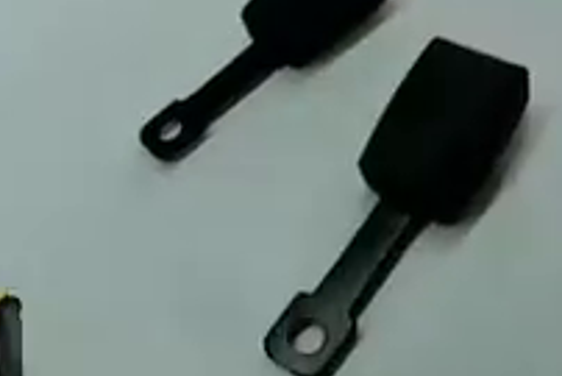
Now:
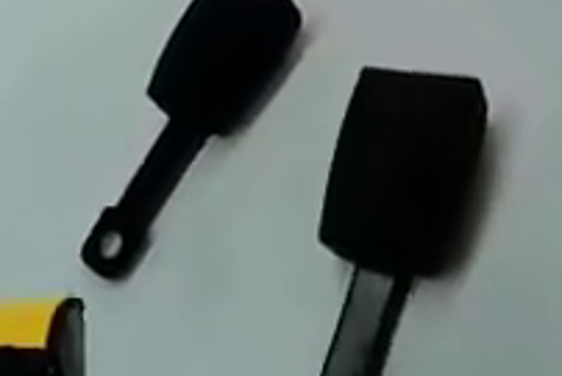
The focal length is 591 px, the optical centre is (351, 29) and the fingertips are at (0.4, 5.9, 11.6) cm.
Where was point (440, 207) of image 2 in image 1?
[468, 167]
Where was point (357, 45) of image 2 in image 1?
[434, 19]
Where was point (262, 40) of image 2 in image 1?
out of view
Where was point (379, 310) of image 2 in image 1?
[391, 239]
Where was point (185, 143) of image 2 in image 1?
[260, 65]
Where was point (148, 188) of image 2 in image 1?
[218, 93]
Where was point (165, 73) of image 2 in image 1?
[259, 3]
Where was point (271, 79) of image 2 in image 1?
[352, 31]
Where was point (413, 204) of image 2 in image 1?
[444, 159]
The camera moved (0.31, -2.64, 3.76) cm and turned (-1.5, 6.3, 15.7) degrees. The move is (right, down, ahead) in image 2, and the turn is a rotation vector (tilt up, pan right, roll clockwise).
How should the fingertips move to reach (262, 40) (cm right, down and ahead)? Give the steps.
Match in image 1: out of view, so can't triangulate
Estimated depth ~ 27.1 cm
Right of the camera = (x - centre x) * depth / focal length = (262 - 351) * 27.1 / 591 = -4.1 cm
Down from the camera = (y - centre y) * depth / focal length = (40 - 29) * 27.1 / 591 = 0.5 cm
From the fingertips = (right, down, depth) - fingertips = (-4.1, 0.5, 27.1) - (0.4, 5.9, 11.6) = (-4.5, -5.4, 15.5) cm
If I closed now, would that point be between the fingertips? no
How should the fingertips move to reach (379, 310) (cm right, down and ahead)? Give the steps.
Match in image 1: (391, 239)
Lens distortion: too large to triangulate
Estimated depth ~ 19.2 cm
Right of the camera ~ 1.0 cm
Down from the camera ~ 9.9 cm
From the fingertips = (right, down, depth) - fingertips = (1.0, 9.9, 19.2) - (0.4, 5.9, 11.6) = (0.6, 4.0, 7.6) cm
If I closed now, would that point be between the fingertips? no
